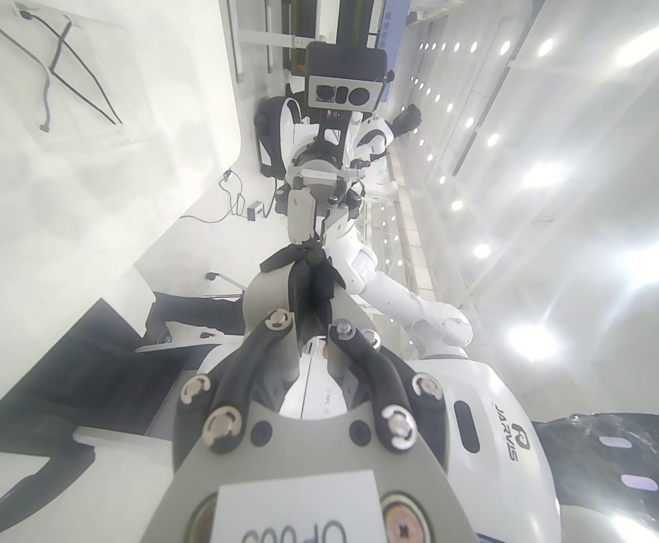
Going straight from the surface at (578, 364) to the black strap at (275, 261) covers 4.55 m.
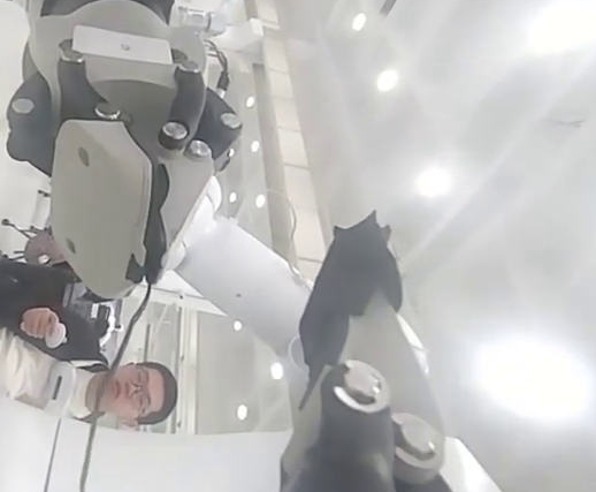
Going straight from the surface at (447, 129) to the surface at (452, 103) covers 0.24 m.
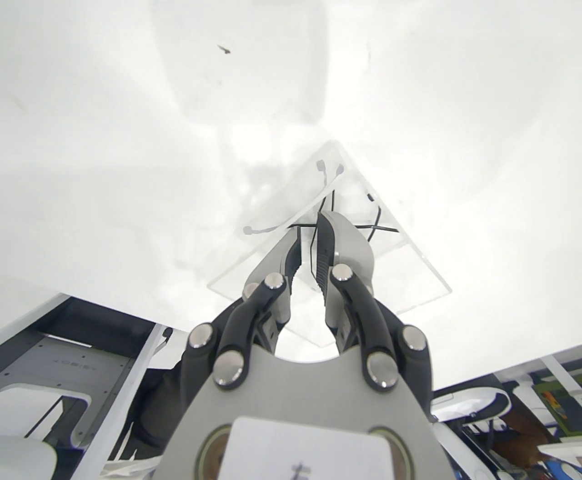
Going straight from the surface at (362, 137) to the surface at (173, 132) covers 0.10 m.
